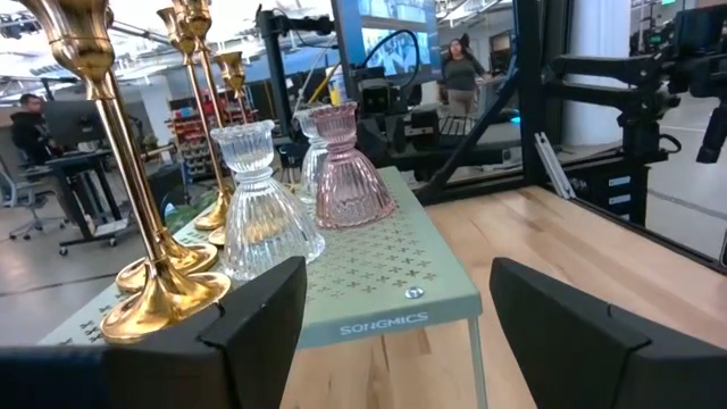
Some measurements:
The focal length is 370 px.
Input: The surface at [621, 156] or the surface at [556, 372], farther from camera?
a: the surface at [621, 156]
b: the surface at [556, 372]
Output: a
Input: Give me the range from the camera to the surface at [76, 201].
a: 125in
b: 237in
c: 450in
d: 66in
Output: a
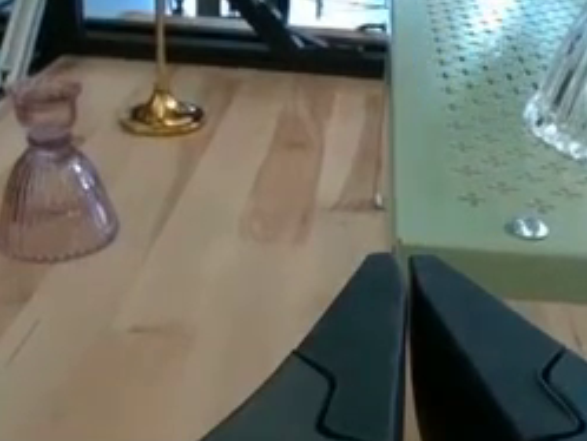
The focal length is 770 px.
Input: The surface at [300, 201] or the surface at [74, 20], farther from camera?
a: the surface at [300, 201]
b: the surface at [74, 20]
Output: b
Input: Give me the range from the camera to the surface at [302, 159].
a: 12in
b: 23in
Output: b
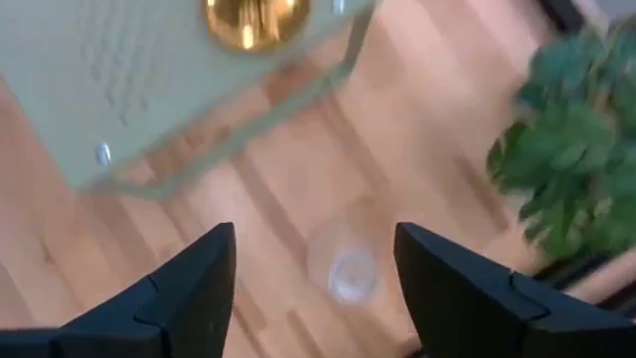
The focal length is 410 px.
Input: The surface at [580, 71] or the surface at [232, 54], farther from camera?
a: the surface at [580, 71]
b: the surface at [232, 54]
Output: a
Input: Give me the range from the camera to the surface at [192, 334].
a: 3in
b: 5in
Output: a
